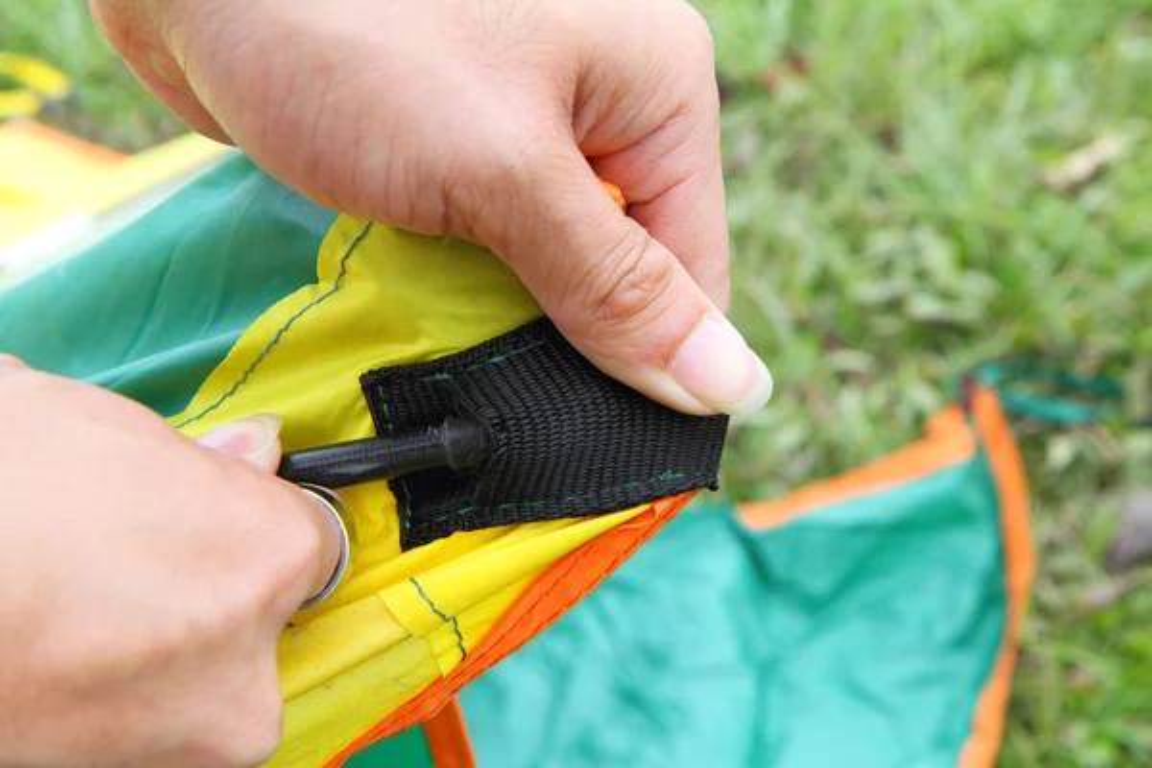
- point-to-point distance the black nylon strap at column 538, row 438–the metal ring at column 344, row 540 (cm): 4
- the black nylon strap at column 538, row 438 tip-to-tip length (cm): 7
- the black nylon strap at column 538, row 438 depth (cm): 29
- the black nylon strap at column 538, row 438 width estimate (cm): 4
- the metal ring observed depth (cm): 28
